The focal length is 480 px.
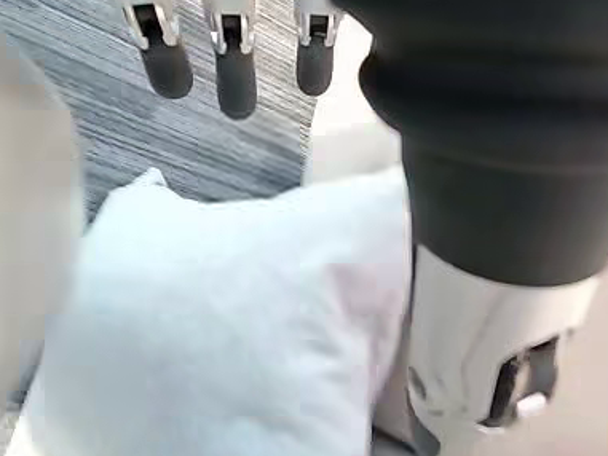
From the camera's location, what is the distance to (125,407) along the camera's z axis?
1.157 feet

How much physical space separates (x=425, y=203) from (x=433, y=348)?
3.3cm

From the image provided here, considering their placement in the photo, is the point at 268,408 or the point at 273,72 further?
the point at 273,72

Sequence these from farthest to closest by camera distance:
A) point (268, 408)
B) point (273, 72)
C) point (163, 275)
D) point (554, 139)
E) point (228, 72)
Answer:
point (273, 72)
point (163, 275)
point (268, 408)
point (228, 72)
point (554, 139)

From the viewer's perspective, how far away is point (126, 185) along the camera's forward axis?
56.8 centimetres

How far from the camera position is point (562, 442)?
0.320m

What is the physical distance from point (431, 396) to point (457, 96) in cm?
7.0

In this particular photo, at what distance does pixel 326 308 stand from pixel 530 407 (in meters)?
0.200

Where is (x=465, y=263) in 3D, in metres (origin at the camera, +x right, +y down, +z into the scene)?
(0.026, 0.006, 0.077)

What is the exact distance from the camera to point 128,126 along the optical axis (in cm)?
57.7

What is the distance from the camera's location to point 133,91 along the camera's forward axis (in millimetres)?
582

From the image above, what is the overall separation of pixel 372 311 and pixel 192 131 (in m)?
0.404

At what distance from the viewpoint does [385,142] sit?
0.473 meters

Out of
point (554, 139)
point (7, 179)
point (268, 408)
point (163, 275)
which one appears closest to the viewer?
point (554, 139)

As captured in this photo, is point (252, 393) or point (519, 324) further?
point (252, 393)

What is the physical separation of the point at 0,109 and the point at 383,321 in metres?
0.251

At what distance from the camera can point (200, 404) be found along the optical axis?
1.019ft

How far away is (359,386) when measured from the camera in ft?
0.960

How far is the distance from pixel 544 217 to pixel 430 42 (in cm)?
2.9

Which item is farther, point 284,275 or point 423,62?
point 284,275

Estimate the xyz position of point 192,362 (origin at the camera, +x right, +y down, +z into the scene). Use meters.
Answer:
(-0.073, 0.087, 0.324)

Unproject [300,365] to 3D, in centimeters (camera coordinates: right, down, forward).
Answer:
(-0.2, 8.1, 29.1)

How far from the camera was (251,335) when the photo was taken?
0.307 metres
